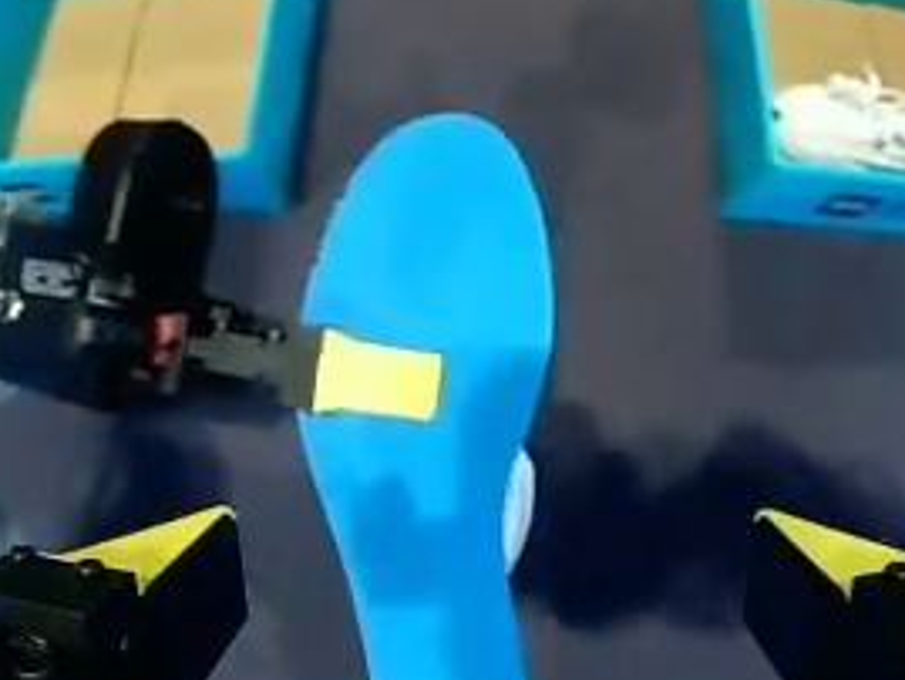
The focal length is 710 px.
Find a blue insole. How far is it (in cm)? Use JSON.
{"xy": [432, 260], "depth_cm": 24.3}
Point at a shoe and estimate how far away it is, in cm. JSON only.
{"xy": [842, 119], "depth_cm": 60.9}
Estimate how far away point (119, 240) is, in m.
0.22
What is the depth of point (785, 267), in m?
0.66
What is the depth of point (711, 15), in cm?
69.1
